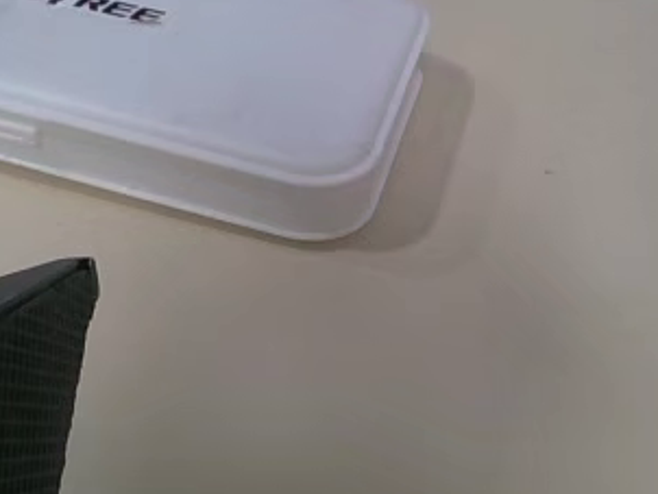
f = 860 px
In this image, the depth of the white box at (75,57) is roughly 19.6 cm.
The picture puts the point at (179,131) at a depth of 18.5 cm.
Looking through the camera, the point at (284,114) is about 19.0 cm away.
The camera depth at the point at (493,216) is 21.8 cm.
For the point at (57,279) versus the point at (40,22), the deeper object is the point at (40,22).
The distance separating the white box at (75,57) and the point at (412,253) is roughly 9.3 cm.
